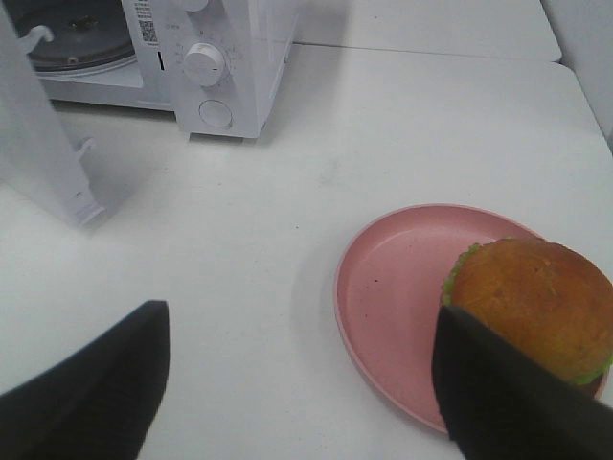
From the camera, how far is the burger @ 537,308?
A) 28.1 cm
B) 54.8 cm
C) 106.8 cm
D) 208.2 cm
A) 28.1 cm
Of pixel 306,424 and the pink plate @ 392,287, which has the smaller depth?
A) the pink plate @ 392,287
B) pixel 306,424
B) pixel 306,424
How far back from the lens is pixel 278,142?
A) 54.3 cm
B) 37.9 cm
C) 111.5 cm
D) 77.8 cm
A) 54.3 cm
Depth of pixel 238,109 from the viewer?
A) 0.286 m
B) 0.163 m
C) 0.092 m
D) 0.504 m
D) 0.504 m
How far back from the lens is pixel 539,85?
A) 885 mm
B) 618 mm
B) 618 mm
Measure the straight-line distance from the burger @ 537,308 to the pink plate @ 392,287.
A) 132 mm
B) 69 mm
A) 132 mm
